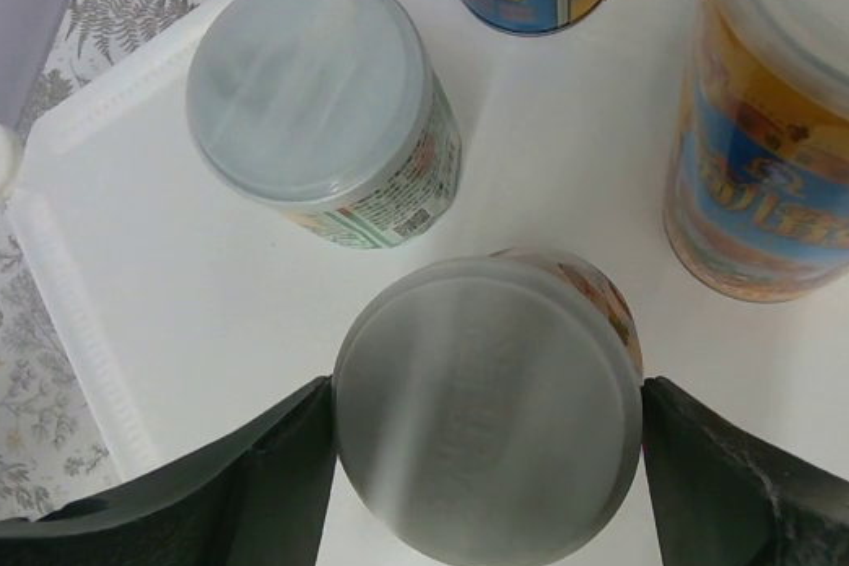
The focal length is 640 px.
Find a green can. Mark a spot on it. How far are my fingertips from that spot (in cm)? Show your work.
Where the fingertips would meet: at (489, 374), depth: about 14.9 cm
Green can: at (316, 111), depth: about 16.5 cm
Ahead = object depth - fingertip depth = 16.5 - 14.9 = 1.6 cm
Right of the fingertips: about -4.5 cm
Down from the fingertips: about -6.6 cm
Total distance = sqrt(ahead^2 + right^2 + down^2) = sqrt(1.6^2 + (-4.5)^2 + (-6.6)^2) = 8.1 cm
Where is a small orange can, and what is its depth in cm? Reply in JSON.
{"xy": [487, 425], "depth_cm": 12.1}
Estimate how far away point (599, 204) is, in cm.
22.1
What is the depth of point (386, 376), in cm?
12.4
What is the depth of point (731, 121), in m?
0.109
